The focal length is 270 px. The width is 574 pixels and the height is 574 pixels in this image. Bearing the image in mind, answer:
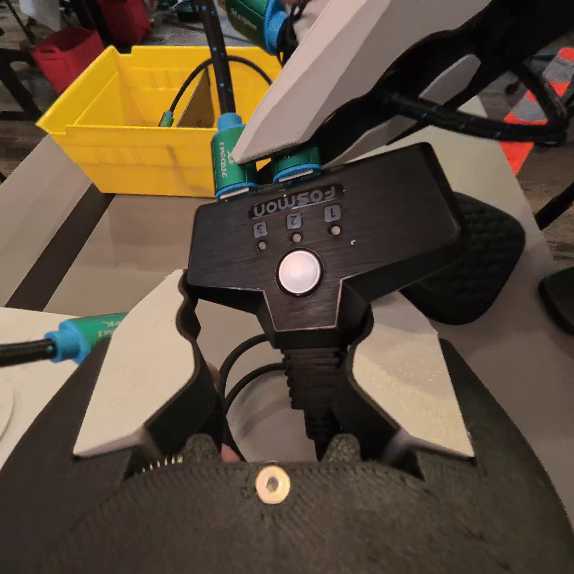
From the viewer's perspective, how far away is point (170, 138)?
0.301 m

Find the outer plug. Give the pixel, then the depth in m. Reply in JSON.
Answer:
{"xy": [230, 164], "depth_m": 0.110}

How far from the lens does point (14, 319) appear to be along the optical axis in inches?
11.10

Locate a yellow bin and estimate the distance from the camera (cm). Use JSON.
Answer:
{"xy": [125, 136], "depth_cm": 30.2}

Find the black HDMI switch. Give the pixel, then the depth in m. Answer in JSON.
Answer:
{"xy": [323, 246], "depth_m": 0.091}

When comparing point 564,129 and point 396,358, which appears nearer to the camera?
point 396,358

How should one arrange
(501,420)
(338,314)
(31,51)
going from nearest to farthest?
(501,420) < (338,314) < (31,51)

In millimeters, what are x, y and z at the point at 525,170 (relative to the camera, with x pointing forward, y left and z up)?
(1581, -1288, 630)

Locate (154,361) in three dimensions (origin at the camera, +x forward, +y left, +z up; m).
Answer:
(0.076, 0.038, -0.021)

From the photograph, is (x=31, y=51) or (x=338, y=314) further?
(x=31, y=51)

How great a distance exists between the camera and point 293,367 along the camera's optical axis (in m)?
0.097

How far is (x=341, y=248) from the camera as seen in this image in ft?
0.293

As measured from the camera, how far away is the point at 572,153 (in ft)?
5.435

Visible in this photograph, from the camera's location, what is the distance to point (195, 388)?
0.228 feet

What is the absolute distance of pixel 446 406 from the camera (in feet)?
0.221

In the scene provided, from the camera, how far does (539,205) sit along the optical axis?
1.430 metres

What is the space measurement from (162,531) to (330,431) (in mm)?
68

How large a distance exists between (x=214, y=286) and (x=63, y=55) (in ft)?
8.856

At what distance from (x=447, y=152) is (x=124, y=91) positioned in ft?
1.679

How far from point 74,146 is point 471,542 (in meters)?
0.444
